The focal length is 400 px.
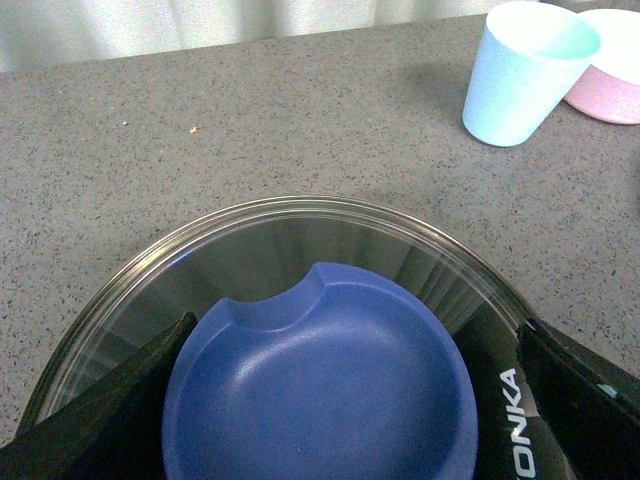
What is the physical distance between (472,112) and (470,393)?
280 millimetres

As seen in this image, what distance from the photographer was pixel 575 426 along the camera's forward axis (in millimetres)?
81

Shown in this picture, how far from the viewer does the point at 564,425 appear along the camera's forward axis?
0.276 ft

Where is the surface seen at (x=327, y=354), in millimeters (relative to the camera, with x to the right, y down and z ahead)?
(2, 24, 87)

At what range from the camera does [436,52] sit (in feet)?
1.280

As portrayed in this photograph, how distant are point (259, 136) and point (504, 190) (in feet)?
0.614

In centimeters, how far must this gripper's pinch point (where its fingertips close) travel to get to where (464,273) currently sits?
6.2

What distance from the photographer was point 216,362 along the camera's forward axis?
83 millimetres

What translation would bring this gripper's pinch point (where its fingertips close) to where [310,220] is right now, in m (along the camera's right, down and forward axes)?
(-0.012, -0.031, 0.056)

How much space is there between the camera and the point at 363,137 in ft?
1.026

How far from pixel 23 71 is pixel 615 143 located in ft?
1.672

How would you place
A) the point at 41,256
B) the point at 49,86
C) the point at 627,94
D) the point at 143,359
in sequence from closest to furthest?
the point at 143,359, the point at 41,256, the point at 627,94, the point at 49,86

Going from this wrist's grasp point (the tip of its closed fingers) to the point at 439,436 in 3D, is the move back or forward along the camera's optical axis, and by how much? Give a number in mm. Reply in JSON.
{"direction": "back", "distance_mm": 25}

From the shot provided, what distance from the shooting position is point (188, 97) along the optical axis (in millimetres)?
335

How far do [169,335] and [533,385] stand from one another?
0.085 metres

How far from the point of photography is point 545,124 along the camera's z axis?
33.3cm

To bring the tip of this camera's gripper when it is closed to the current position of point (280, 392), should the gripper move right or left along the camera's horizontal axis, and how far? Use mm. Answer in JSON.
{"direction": "left", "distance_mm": 17}

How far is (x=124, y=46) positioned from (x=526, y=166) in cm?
36.1

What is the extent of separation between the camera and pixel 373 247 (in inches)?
6.17

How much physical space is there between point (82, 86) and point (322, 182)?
0.233 meters

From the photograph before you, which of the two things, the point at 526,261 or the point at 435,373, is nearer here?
the point at 435,373

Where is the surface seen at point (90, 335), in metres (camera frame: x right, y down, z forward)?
(-0.072, 0.028, 0.125)

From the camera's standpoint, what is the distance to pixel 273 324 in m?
0.087

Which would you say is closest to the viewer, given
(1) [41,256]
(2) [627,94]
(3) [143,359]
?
(3) [143,359]

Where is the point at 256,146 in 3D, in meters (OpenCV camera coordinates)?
(-0.048, -0.075, 0.303)

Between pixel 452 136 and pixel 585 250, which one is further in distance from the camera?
pixel 452 136

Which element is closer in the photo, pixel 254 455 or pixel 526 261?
pixel 254 455
